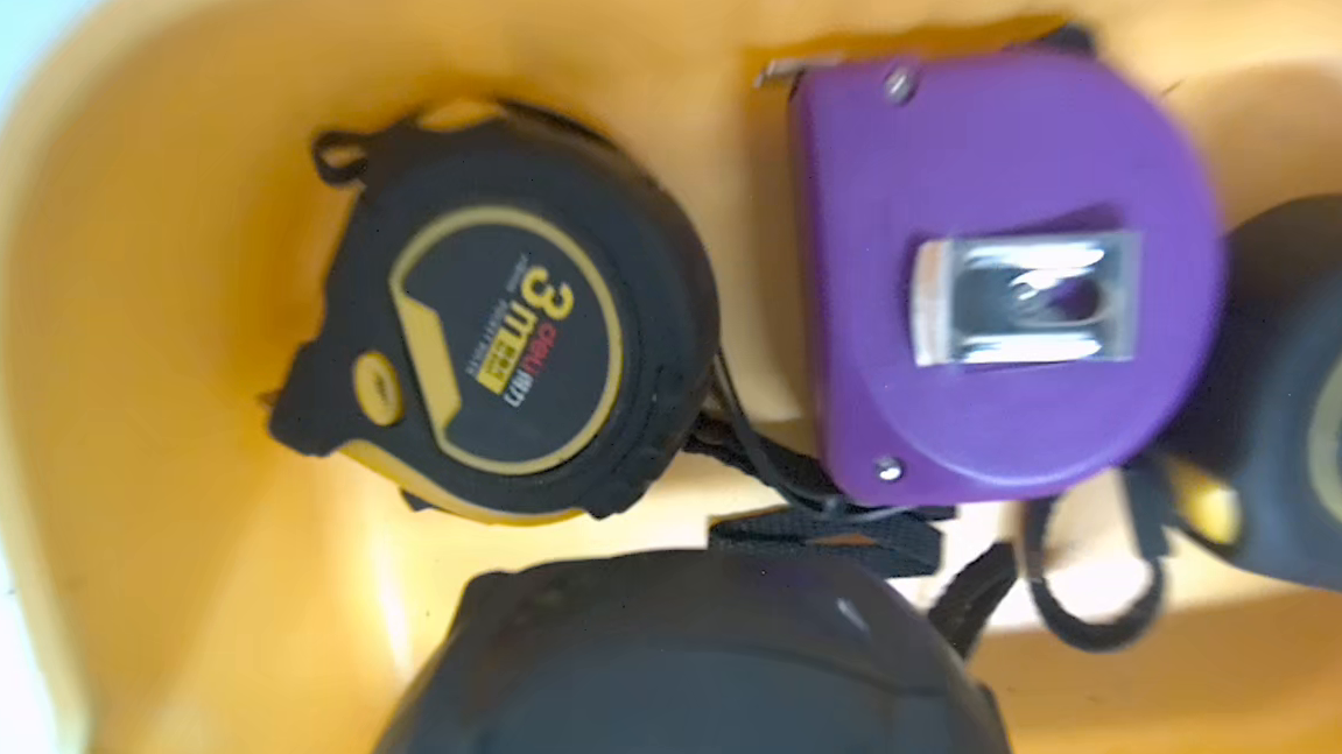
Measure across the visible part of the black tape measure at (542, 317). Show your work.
Real size ≈ 6.1 cm
Endpoints: (325, 284), (717, 345)
Size in the image = √((717 − 325)² + (345 − 284)²) = 397 px
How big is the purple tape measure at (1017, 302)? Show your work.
Real size ≈ 6.6 cm
Endpoints: (996, 53), (1035, 496)
Size in the image = √((1035 − 996)² + (496 − 53)²) = 445 px
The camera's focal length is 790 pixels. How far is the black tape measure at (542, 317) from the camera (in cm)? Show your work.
Depth = focal length × real size / size in the image = 790 × 6.1 / 397 = 12.1 cm
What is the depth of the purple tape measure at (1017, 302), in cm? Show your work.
Depth = focal length × real size / size in the image = 790 × 6.6 / 445 = 11.7 cm
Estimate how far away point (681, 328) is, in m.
0.116
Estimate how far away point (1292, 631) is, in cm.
16.8
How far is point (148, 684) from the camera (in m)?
0.113
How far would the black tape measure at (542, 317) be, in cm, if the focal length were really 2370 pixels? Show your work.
Depth = focal length × real size / size in the image = 2370 × 6.1 / 397 = 36.4 cm
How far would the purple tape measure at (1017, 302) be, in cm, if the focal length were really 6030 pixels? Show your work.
Depth = focal length × real size / size in the image = 6030 × 6.6 / 445 = 89.4 cm
